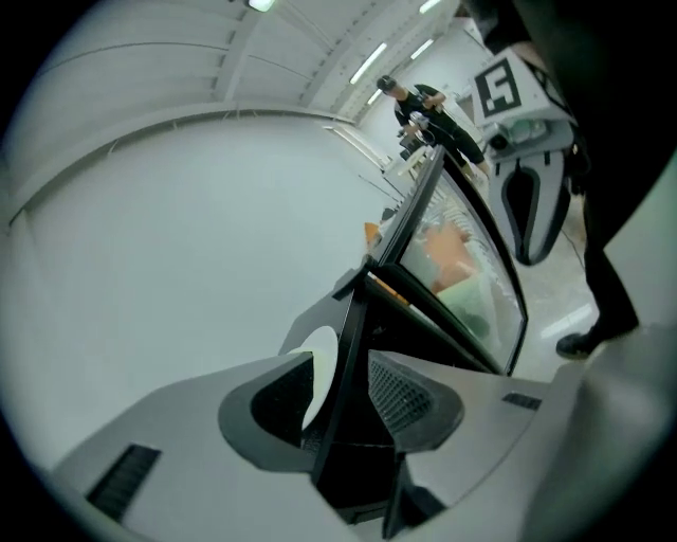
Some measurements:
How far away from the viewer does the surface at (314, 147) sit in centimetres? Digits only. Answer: 172
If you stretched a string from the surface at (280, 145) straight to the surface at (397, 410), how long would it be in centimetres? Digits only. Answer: 199
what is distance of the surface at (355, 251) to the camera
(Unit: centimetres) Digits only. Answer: 119
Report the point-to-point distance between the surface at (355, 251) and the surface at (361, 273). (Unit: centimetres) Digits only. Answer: 95
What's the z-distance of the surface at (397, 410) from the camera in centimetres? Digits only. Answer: 8
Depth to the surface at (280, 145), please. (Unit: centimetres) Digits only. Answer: 134
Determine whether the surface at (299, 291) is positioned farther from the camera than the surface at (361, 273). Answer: yes
